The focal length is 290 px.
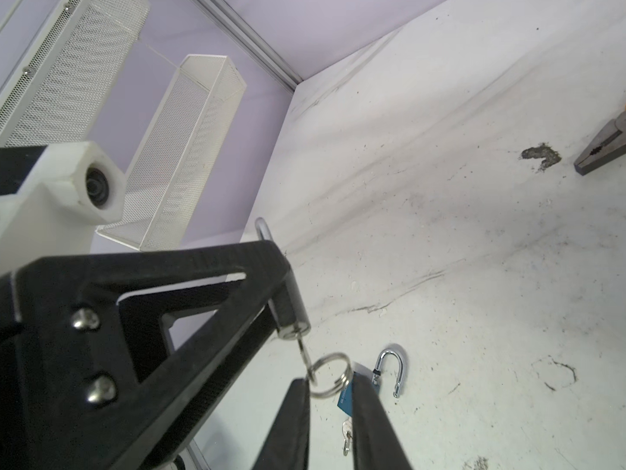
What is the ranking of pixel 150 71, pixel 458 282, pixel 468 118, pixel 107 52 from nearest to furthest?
pixel 458 282, pixel 468 118, pixel 107 52, pixel 150 71

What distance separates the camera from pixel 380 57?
487 millimetres

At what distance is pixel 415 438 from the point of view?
0.249 metres

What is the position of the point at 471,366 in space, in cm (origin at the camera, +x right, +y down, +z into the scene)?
(13.1, 10.0, 23.5)

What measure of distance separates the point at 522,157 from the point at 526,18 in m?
0.171

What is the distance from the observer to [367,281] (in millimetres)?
344

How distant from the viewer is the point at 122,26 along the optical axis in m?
0.419

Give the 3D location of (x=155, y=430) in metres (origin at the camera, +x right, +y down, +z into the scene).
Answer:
(-0.044, 0.051, 0.085)

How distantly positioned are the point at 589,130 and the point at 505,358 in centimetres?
19.0

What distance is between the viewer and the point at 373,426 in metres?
0.071

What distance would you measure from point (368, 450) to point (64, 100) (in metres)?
0.510

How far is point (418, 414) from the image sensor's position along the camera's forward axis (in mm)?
253

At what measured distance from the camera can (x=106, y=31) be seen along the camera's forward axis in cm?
40.8

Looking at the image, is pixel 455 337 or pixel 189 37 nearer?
pixel 455 337

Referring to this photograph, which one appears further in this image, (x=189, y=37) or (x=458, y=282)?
(x=189, y=37)

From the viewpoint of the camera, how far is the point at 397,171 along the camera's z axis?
36.9cm

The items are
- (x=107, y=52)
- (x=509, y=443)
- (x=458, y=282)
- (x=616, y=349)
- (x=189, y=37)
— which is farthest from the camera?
(x=189, y=37)

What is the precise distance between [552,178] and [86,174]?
0.326 m

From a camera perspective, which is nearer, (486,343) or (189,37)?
(486,343)

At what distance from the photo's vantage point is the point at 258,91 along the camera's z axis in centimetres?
69.2

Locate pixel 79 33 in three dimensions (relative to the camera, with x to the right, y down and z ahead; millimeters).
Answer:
(-299, -243, 381)

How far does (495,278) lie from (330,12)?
54.3 centimetres
